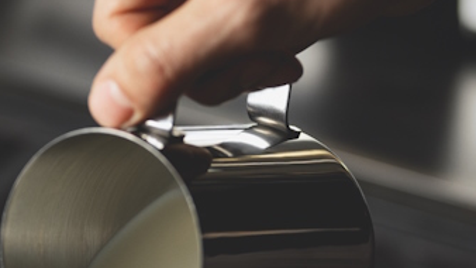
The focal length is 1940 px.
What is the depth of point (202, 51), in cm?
66.6
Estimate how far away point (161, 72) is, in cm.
65.3
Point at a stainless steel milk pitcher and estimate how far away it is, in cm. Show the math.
Pixel: (240, 233)
Edge pixels: (6, 205), (372, 258)
Apparent size = sqrt((372 - 6)**2 + (258 - 205)**2) = 370 px
Actual size ~ 12.8 cm
Distance = focal length * actual size / apparent size = 1940 * 12.8 / 370 = 67.1 cm
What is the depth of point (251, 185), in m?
0.653
